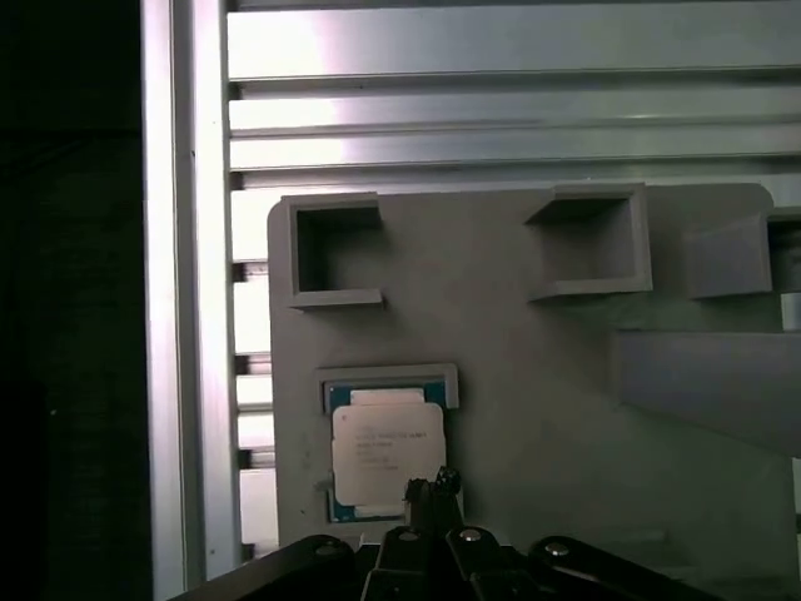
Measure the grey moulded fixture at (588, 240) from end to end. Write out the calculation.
Physical size ≈ 3.8 cm
Edges: (584, 186), (593, 294)
Size in pixels = √((593 − 584)² + (294 − 186)²) = 108 px
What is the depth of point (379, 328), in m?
0.207
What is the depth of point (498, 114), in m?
0.218
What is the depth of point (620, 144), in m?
0.218
